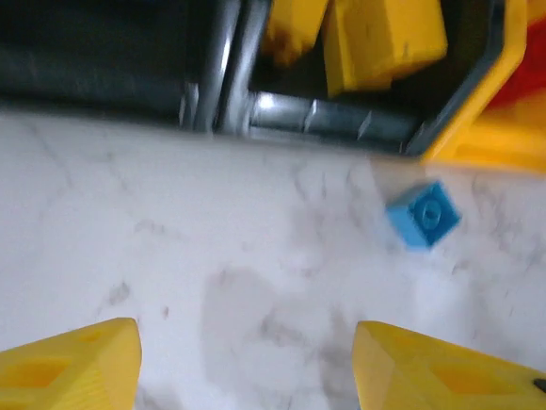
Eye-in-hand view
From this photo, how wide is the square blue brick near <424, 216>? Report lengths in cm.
3.6cm

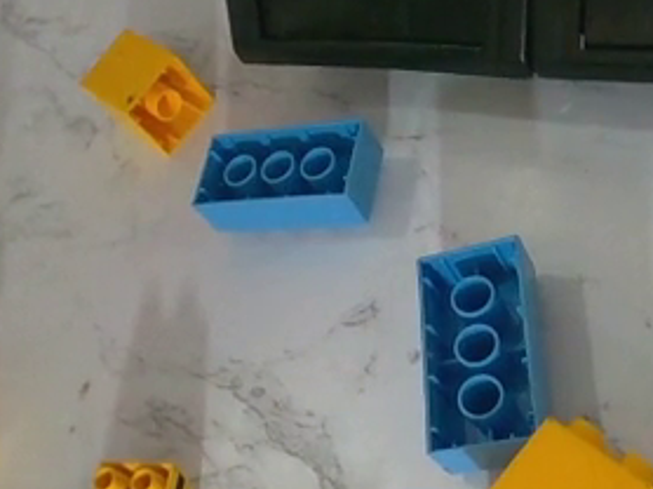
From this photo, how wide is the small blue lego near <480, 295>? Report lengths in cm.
3.4cm

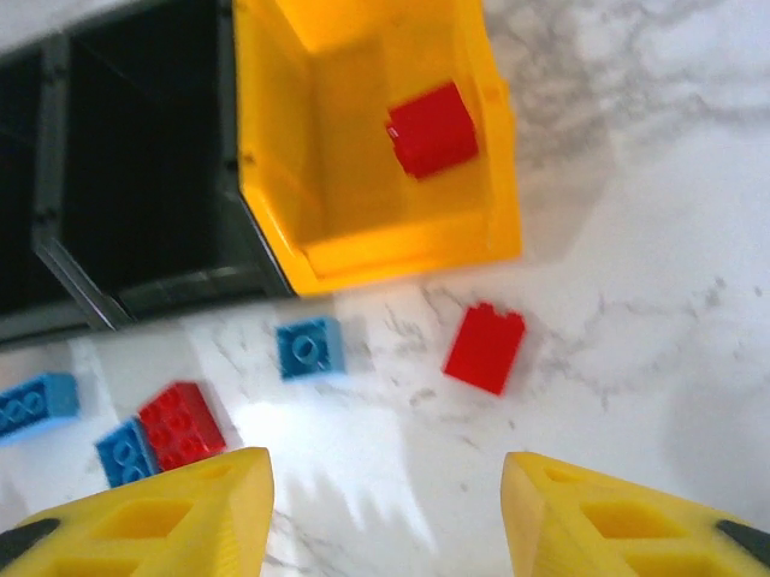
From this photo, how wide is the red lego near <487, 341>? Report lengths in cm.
3.0cm

